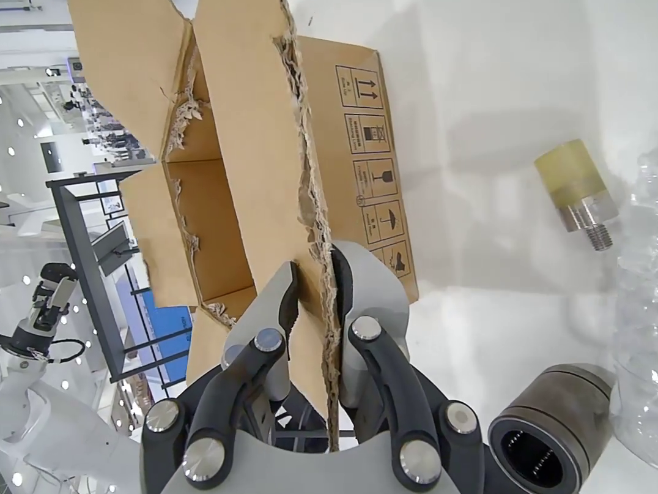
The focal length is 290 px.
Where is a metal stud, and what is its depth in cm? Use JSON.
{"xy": [573, 190], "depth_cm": 15.2}
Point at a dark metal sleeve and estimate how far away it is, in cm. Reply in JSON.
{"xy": [547, 429], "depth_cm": 14.5}
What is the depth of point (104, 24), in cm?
20.9
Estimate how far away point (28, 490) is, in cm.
395.6
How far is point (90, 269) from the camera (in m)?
1.125
